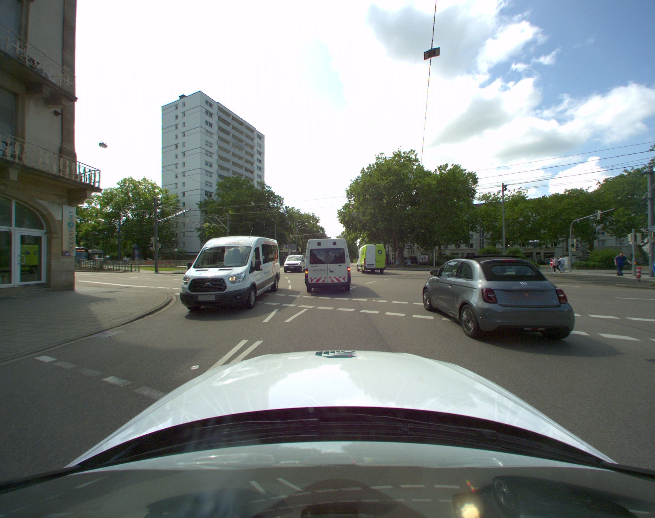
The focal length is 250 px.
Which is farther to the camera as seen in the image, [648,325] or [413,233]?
[413,233]

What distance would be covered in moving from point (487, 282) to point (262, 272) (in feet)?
23.3

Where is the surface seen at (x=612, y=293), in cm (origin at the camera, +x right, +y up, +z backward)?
(1084, -135, -947)

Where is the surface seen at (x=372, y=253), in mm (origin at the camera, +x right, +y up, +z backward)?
(3456, 371, -21146)

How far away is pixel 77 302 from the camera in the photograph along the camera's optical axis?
8385 millimetres

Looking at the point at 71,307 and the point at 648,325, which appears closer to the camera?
the point at 648,325

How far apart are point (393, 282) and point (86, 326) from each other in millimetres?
12611

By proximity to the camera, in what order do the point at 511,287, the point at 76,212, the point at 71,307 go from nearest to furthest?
1. the point at 511,287
2. the point at 71,307
3. the point at 76,212

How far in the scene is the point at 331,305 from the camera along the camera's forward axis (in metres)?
7.75

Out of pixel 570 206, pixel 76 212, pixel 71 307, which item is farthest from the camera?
pixel 570 206

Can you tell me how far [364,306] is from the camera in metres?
7.39

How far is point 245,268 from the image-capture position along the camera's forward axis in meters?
7.81

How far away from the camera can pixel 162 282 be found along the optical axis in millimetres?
17007

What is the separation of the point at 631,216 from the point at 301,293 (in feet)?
218

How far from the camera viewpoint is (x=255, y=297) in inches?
317

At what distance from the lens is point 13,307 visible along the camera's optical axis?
734 centimetres

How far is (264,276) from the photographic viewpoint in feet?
30.4

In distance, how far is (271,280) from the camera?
34.0 ft

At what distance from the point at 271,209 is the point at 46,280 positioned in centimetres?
5216

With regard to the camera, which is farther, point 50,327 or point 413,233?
point 413,233

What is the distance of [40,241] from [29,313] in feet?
19.1

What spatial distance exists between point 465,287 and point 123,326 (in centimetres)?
787

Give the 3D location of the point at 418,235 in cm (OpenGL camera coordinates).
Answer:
(1689, 425, -4815)
